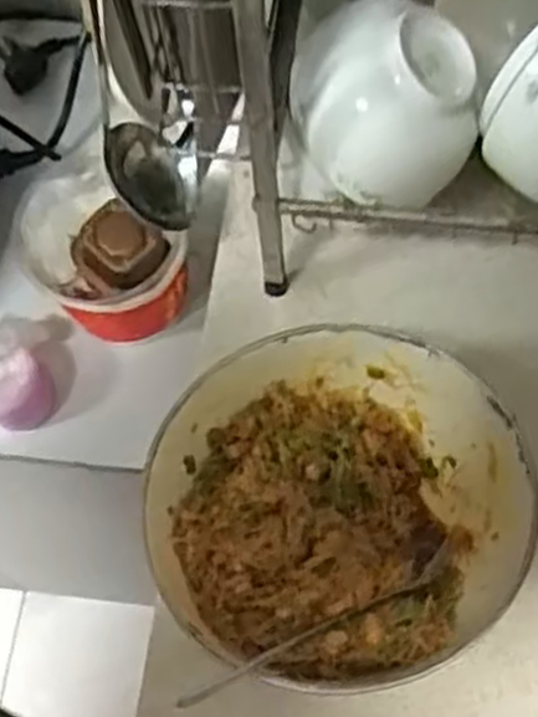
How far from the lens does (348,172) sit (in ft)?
1.777

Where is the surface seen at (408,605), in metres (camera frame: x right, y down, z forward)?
(0.074, 0.132, 0.463)

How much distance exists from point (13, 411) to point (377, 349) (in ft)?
0.909

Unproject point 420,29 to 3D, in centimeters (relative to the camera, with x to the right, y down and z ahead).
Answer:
(8.0, -16.4, 51.7)

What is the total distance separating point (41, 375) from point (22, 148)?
0.595 feet

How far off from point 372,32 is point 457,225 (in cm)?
10.8

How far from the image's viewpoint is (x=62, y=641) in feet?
4.169

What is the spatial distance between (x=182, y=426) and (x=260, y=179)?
0.143 meters

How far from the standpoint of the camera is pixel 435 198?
0.561 metres

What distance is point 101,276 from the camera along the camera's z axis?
65.3cm

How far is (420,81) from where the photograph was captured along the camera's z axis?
1.647ft

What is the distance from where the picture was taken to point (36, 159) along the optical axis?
729mm

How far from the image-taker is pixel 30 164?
0.728m

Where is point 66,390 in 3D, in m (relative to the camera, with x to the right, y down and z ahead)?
(-0.146, 0.028, 0.677)

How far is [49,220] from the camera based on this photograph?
2.127 feet

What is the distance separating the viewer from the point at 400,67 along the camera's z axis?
0.499m

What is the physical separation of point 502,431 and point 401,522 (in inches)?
3.27

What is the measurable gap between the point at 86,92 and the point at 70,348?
8.18 inches
